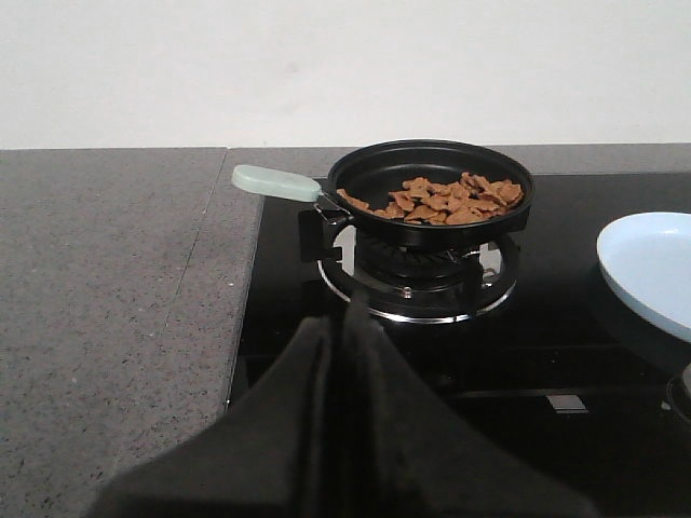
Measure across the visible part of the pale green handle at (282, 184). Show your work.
True size ≈ 6.4 cm
Endpoints: (231, 175), (320, 192)
Size in the image = √((320 - 231)² + (192 - 175)²) = 91 px
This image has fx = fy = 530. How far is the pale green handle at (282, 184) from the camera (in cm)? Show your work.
Depth = focal length · true size / size in the image = 530 · 6.4 / 91 = 37.3 cm
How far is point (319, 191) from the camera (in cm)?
38.6
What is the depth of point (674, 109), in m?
0.71
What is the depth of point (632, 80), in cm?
68.1
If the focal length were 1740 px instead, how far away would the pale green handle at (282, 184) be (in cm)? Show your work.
Depth = focal length · true size / size in the image = 1740 · 6.4 / 91 = 122.4 cm
